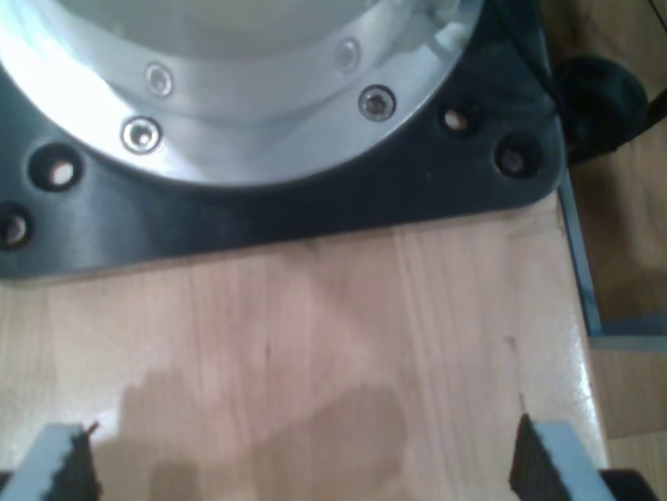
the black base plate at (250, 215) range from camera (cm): 16.2
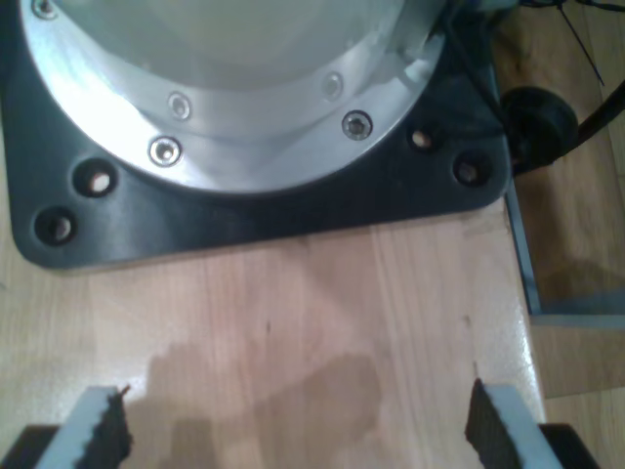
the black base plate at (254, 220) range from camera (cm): 16.3
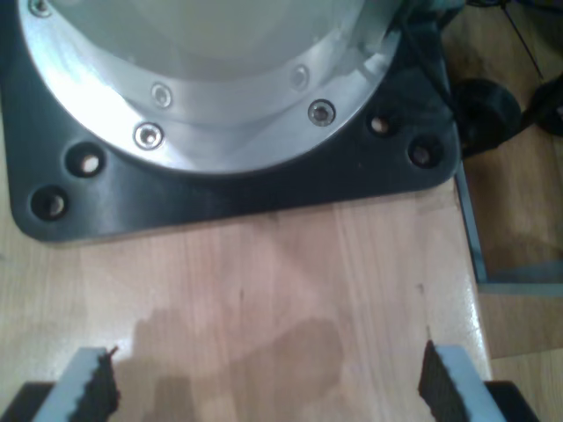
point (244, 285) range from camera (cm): 17.5
